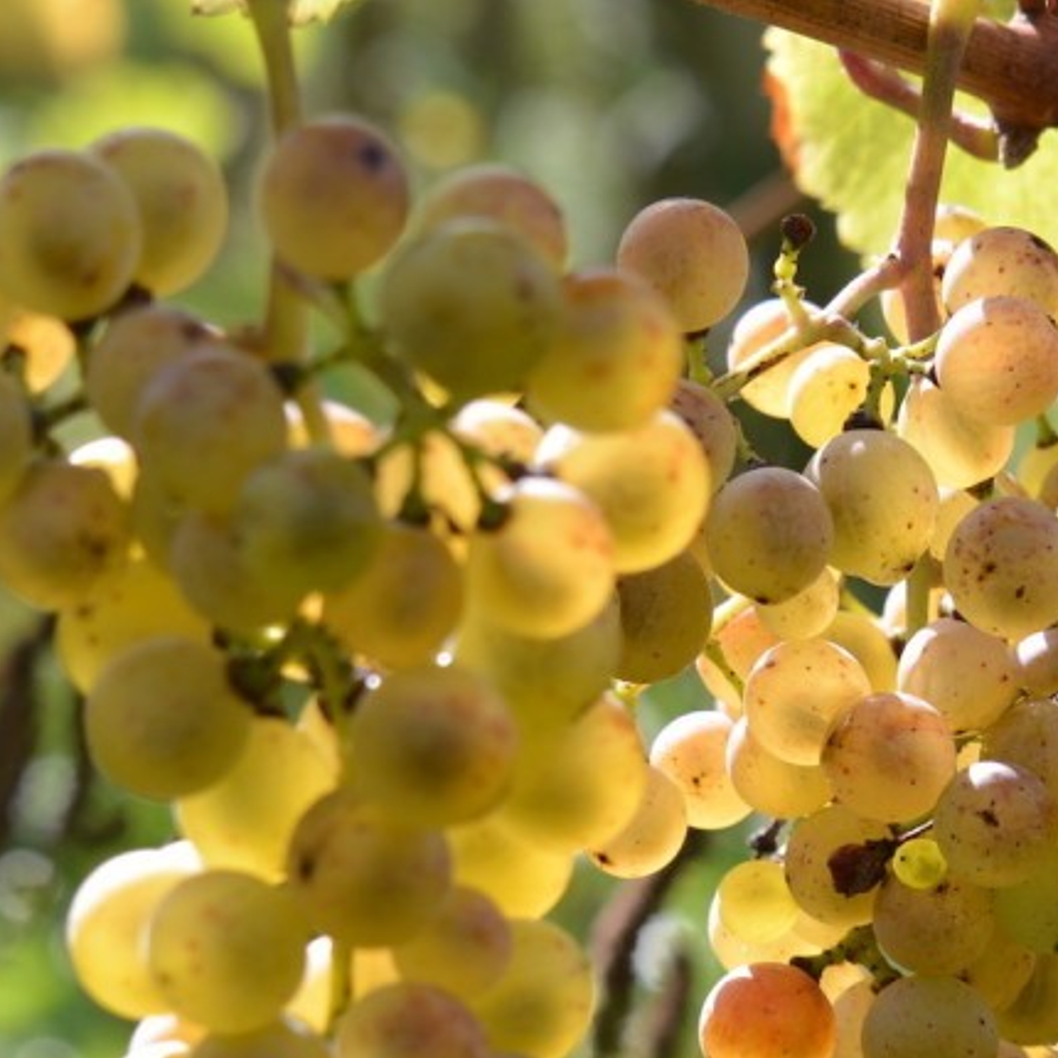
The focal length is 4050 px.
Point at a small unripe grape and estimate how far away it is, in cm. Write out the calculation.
Position in the image: (60, 234)
Edge pixels: (23, 156), (99, 313)
Size in the image = √((99 − 23)² + (313 − 156)²) = 174 px
Physical size ≈ 1.4 cm
Distance from the camera = focal length × physical size / size in the image = 4050 × 1.4 / 174 = 32.6 cm
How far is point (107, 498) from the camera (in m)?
0.329
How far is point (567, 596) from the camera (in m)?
0.324
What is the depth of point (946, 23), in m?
0.384
